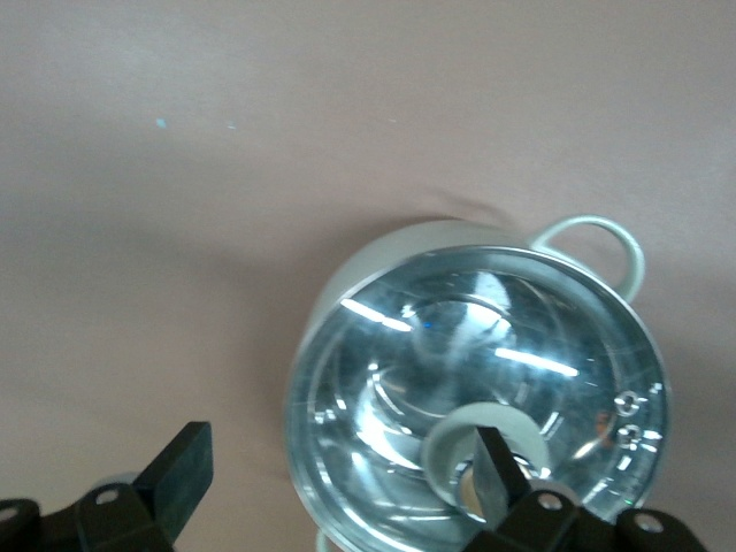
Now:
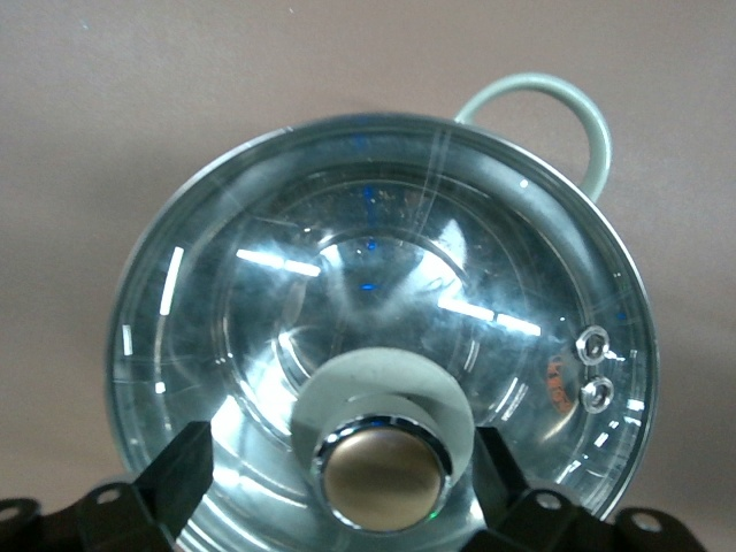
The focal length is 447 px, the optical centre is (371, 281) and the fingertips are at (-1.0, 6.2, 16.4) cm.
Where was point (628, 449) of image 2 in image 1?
[645, 472]
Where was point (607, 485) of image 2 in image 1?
[624, 503]
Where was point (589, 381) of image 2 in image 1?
[622, 426]
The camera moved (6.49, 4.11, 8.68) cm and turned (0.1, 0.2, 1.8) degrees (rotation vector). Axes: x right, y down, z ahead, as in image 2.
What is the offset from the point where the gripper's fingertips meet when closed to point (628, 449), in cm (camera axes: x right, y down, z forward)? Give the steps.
Same point in image 1: (645, 472)
Lens distortion: small, but there's too little parallax to triangulate reliably
Depth by eye ≈ 19.9 cm
Right of the camera ≈ 11.6 cm
Down from the camera ≈ 7.6 cm
From the fingertips = (right, down, depth) − fingertips = (11.6, 7.6, 19.9) − (-1.0, 6.2, 16.4) = (12.6, 1.4, 3.5) cm
Between the fingers? no
